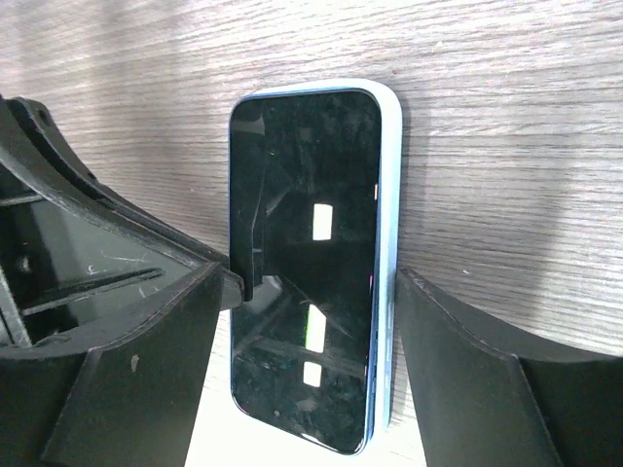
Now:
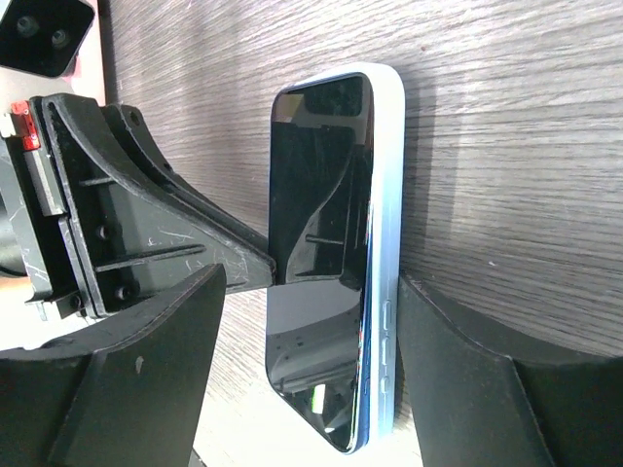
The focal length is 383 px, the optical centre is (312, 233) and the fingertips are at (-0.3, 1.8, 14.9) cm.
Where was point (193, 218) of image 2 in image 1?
[148, 238]
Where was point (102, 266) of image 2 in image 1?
[31, 307]
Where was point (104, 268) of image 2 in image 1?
[34, 309]
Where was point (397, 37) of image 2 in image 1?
[366, 58]
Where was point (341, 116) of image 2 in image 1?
[335, 128]
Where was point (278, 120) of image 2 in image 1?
[243, 128]
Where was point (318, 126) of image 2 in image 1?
[304, 138]
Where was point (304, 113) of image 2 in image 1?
[282, 123]
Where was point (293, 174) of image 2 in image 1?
[268, 185]
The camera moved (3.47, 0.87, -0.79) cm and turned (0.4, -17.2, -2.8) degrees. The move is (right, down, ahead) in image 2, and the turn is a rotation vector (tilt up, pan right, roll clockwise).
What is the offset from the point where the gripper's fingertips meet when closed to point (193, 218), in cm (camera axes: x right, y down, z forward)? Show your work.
In image 1: (148, 238)
Lens distortion: small
Without the rotation = (148, 238) rotated by (-0.4, 17.2, 2.8) degrees = (272, 235)
Disparity in x = 272 - 193 = 79 px
Pixels from centre = 272 - 312 = -40 px
Depth = (focal length · move right - pixels from centre · move ahead) / disparity = (383 · 3.47 - (-40) · (-0.79)) / 79 = (1329.01 - 31.6) / 79 = 1297.41 / 79 = 16.4 cm
Right of the camera = (x - centre x) · depth / focal length = (193 - 312) · 16.4 / 383 = -5.1 cm
Down from the camera = (y - centre y) · depth / focal length = (218 - 233) · 16.4 / 383 = -0.6 cm
From the fingertips = (right, down, depth) - fingertips = (-5.1, -0.6, 16.4) - (-0.3, 1.8, 14.9) = (-4.8, -2.4, 1.5) cm
If I closed now, would that point be between the fingertips? no
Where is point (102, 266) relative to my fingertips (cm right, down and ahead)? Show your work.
In image 1: (31, 307)
Lens distortion: small
Without the rotation = (31, 307) rotated by (-0.4, 17.2, 2.8) degrees = (177, 289)
Disparity in x = 177 - 102 = 75 px
Pixels from centre = 177 - 312 = -135 px
Depth = (focal length · move right - pixels from centre · move ahead) / disparity = (383 · 3.47 - (-135) · (-0.79)) / 75 = (1329.01 - 106.65) / 75 = 1222.36 / 75 = 16.3 cm
Right of the camera ≈ -9.1 cm
Down from the camera ≈ 1.4 cm
From the fingertips = (right, down, depth) - fingertips = (-9.1, 1.4, 16.3) - (-0.3, 1.8, 14.9) = (-8.8, -0.4, 1.4) cm
If I closed now, would that point be between the fingertips? no
